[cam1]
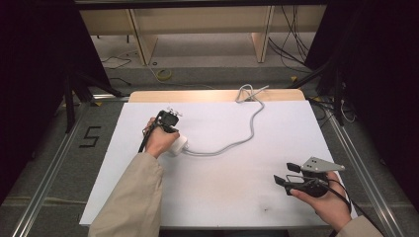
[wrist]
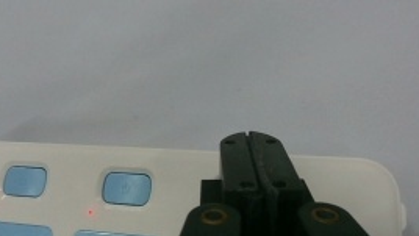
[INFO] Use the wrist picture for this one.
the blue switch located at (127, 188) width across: 12 mm
